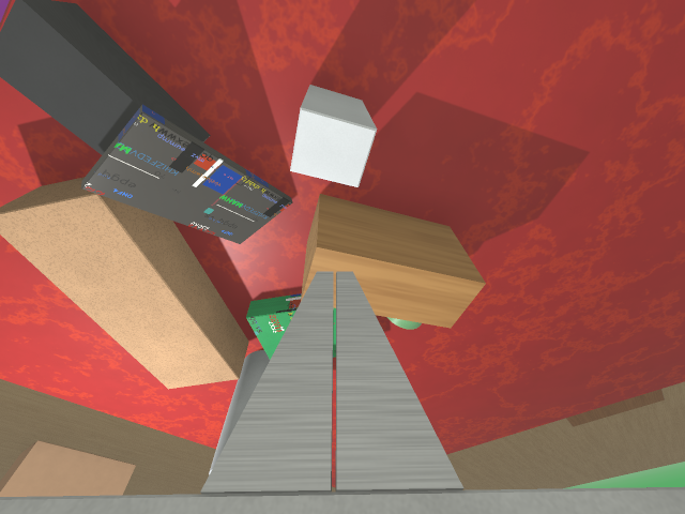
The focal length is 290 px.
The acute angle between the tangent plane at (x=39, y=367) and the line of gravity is 90 deg.
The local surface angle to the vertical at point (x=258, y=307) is 0 deg.
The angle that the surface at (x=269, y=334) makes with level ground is 0 deg.
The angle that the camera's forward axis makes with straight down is 37 deg.
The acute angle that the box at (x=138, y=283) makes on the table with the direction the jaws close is 78 deg.
